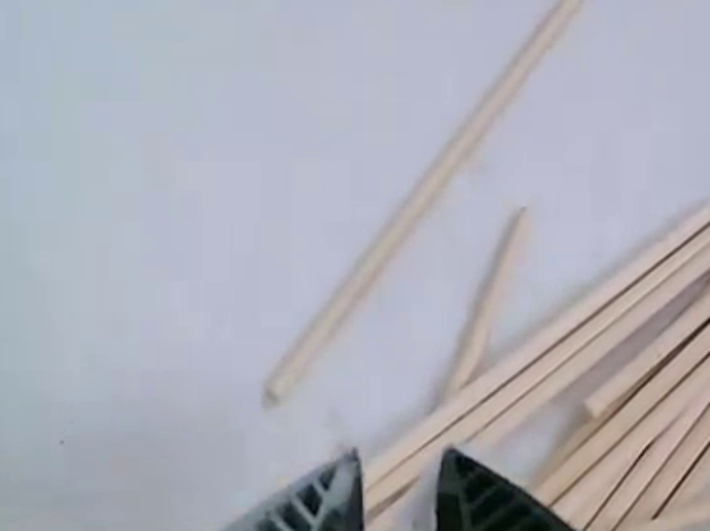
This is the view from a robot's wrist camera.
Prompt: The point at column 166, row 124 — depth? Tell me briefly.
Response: That's 26.7 centimetres.

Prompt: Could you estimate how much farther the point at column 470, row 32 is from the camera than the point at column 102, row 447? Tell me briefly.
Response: 4.3 centimetres.

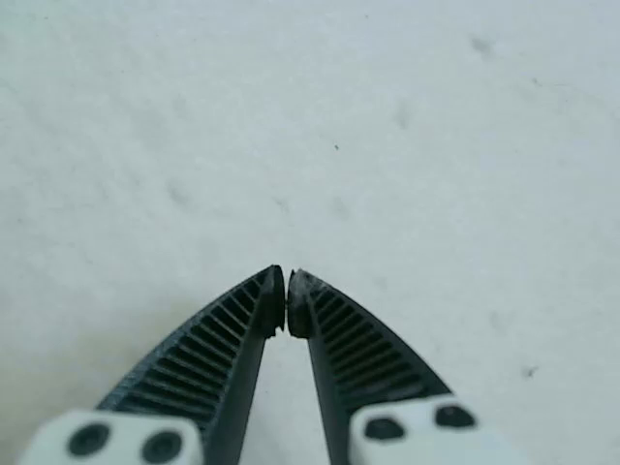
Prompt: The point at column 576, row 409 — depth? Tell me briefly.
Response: That's 18.5 centimetres.

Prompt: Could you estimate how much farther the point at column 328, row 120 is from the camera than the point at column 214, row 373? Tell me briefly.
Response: 10.4 centimetres.

